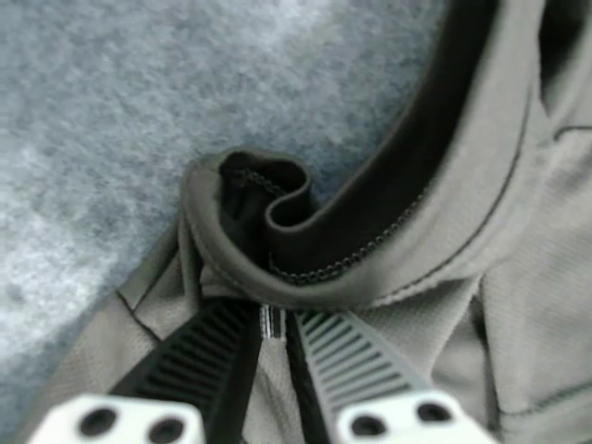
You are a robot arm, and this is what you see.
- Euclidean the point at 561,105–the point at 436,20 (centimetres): 4
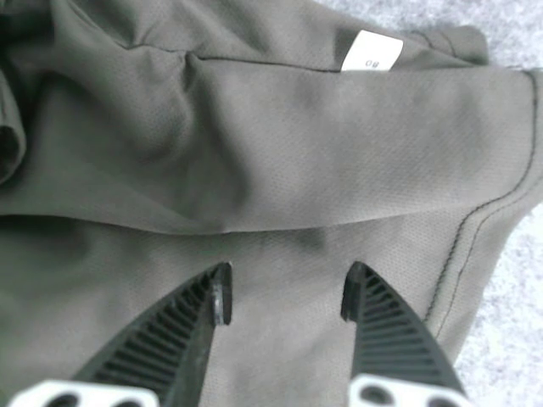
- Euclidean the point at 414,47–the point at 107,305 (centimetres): 15
